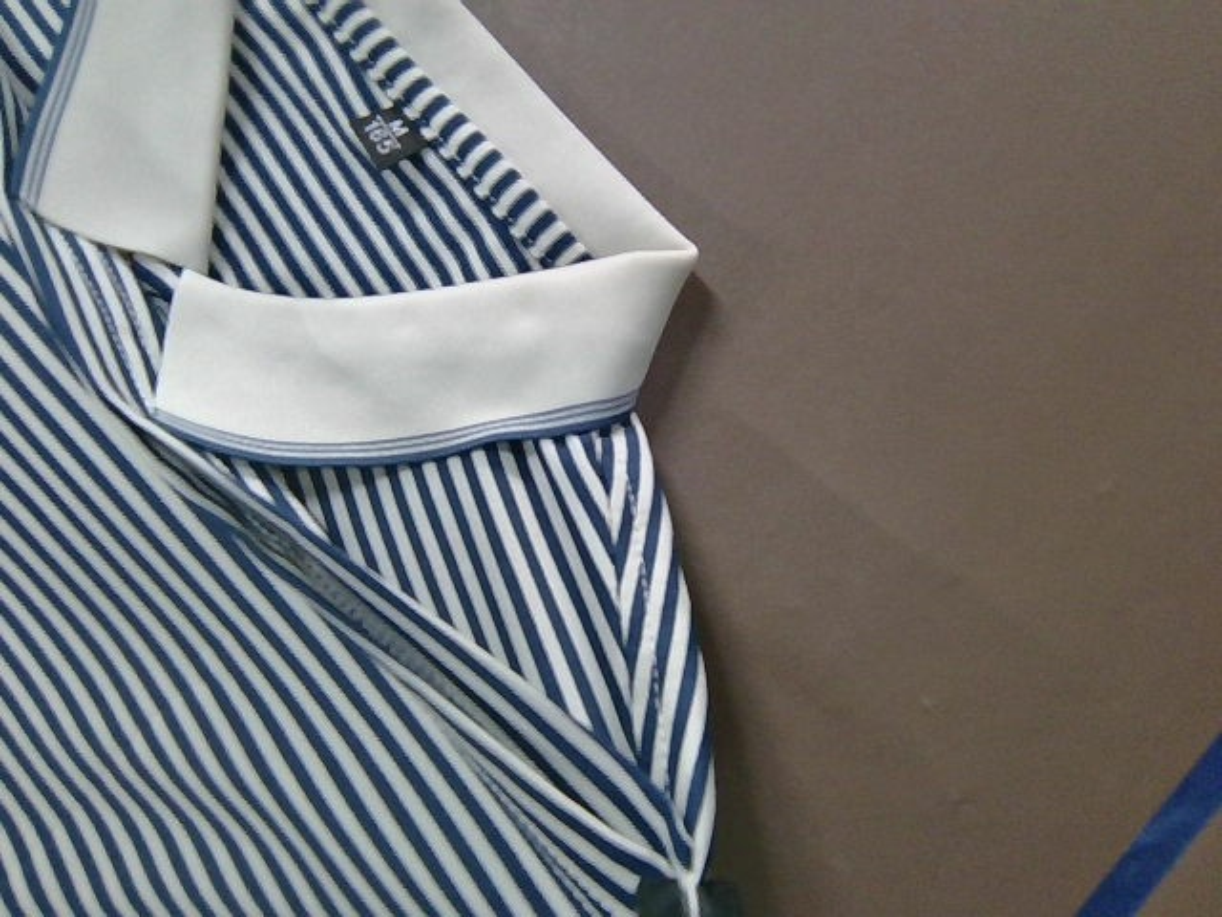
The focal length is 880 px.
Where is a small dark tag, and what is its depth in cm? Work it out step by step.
Position in the image: (388, 138)
Edge pixels: (377, 113), (403, 157)
Span in the image = sqrt((403 - 377)**2 + (157 - 113)**2) = 51 px
Physical span ~ 1.3 cm
Distance = focal length * physical span / span in the image = 880 * 1.3 / 51 = 22.4 cm
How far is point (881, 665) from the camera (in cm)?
21.0
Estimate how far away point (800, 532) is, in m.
0.214
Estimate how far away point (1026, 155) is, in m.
0.217
